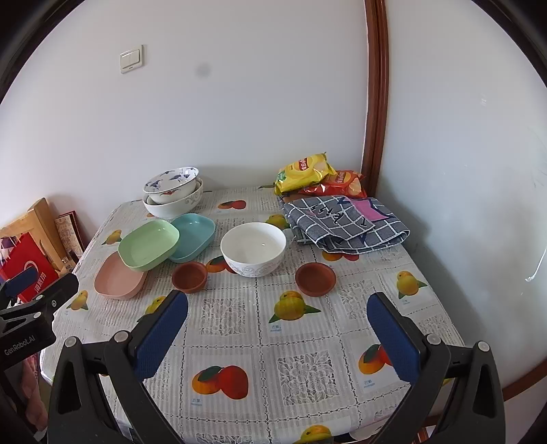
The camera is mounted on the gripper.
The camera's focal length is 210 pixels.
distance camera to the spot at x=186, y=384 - 22.9 cm
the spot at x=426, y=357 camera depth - 5.6 cm
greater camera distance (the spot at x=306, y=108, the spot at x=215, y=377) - The spot at x=306, y=108
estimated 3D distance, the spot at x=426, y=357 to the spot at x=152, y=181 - 72.6 cm
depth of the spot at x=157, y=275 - 39.7 cm
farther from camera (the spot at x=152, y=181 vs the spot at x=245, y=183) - The spot at x=245, y=183
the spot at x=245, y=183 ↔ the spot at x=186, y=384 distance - 64.0 cm
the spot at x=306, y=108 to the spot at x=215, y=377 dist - 74.0 cm
